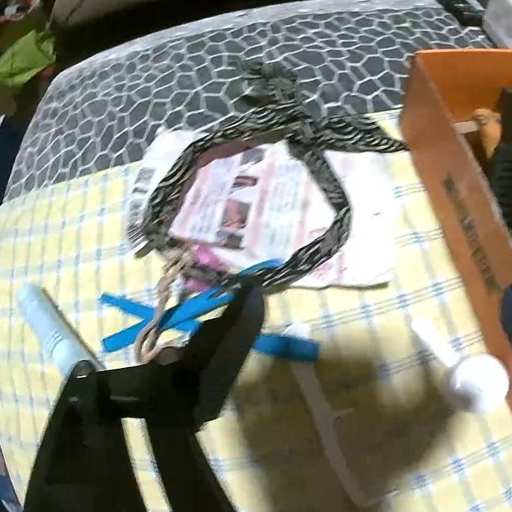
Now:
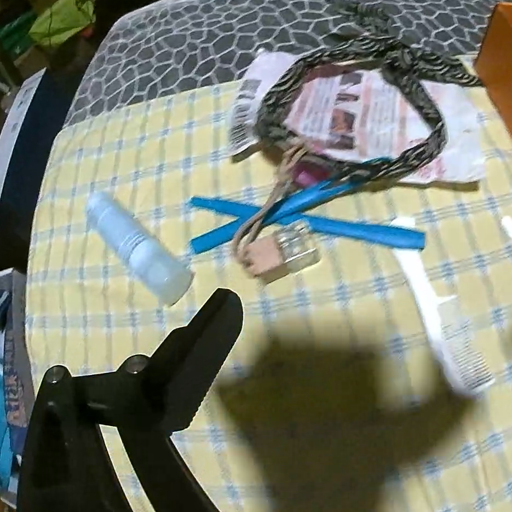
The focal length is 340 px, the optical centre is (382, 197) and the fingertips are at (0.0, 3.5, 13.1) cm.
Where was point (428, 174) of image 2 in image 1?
[325, 274]
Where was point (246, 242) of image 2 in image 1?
[147, 346]
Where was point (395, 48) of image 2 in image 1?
[297, 119]
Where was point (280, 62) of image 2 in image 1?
[178, 144]
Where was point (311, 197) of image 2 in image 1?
[202, 304]
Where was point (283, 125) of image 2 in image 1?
[166, 231]
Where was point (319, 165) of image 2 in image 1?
[200, 278]
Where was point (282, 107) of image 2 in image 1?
[170, 205]
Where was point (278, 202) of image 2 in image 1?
[170, 310]
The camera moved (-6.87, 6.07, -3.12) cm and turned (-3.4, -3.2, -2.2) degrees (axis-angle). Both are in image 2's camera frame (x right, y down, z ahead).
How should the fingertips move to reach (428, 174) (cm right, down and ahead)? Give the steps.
Match in image 1: (325, 274)
Lens distortion: small
With the camera's turn undone = (325, 274) rotated by (3.4, 3.2, 2.2) degrees = (342, 251)
Parallax in x = 342 - 428 = -86 px
Pixels from centre = 342 - 382 = -40 px
Depth = (focal length × move right - pixels from centre × move ahead) / parallax = (340 × (-6.87) - (-40) × (-3.12)) / (-86) = (-2335.8 - 124.8) / (-86) = -2460.6 / (-86) = 28.6 cm
Right of the camera = (x - centre x) × depth / focal length = (428 - 382) × 28.6 / 340 = 3.9 cm
Down from the camera = (y - centre y) × depth / focal length = (174 - 197) × 28.6 / 340 = -1.9 cm
From the fingertips = (right, down, depth) - fingertips = (3.9, -1.9, 28.6) - (0.0, 3.5, 13.1) = (3.9, -5.4, 15.5) cm
If I closed now, would that point be between the fingertips? no
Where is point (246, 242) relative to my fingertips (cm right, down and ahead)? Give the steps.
Match in image 1: (147, 346)
Lens distortion: too large to triangulate
Depth by eye ≈ 23.7 cm
Right of the camera ≈ -10.1 cm
Down from the camera ≈ 3.3 cm
From the fingertips = (right, down, depth) - fingertips = (-10.1, 3.3, 23.7) - (0.0, 3.5, 13.1) = (-10.1, -0.2, 10.6) cm
If I closed now, would that point be between the fingertips? no
